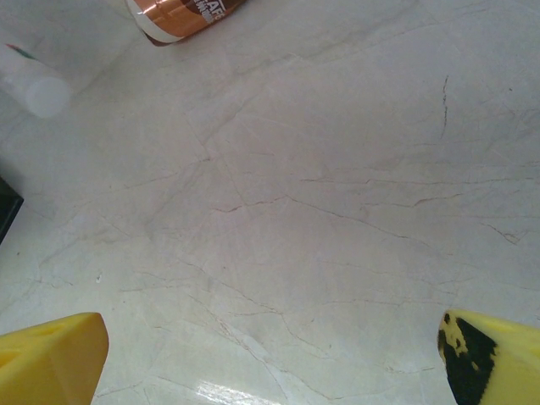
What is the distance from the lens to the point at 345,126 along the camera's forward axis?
247mm

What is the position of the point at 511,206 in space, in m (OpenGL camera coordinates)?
(0.142, -0.002, -0.196)

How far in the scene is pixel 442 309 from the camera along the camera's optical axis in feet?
0.655

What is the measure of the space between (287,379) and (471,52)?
253 millimetres

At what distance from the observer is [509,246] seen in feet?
0.630

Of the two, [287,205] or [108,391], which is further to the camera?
[108,391]

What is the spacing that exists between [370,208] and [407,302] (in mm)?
65

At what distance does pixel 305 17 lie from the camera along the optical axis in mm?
281

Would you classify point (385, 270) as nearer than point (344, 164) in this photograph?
Yes

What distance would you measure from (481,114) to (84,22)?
454mm

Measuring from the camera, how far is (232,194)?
10.84 inches

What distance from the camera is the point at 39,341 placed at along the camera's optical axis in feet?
0.236

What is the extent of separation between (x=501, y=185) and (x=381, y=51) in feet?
0.414

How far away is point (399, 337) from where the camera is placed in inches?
8.09

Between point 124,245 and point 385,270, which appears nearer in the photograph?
point 385,270

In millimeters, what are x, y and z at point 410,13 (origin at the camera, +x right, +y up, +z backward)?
(104, 139, -244)

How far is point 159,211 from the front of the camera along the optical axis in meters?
0.304
